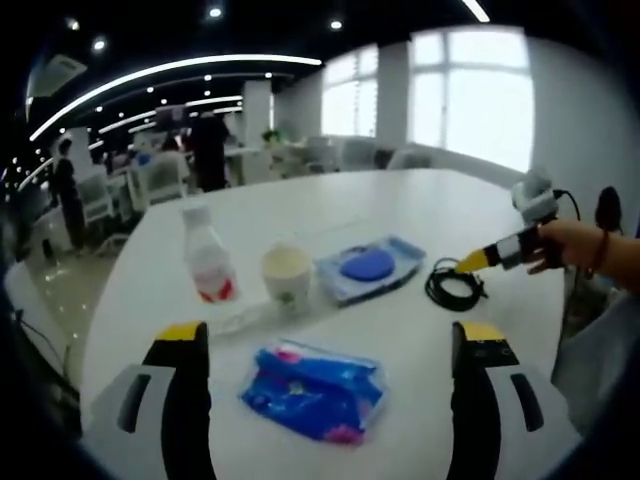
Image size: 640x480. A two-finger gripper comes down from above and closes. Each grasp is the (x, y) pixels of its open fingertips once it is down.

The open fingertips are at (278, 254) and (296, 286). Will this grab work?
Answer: No

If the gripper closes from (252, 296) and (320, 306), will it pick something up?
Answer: No

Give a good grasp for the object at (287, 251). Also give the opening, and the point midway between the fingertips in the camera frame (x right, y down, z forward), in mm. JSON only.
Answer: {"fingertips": [[256, 282], [319, 275]], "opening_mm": 88, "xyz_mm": [-55, 61, 282]}

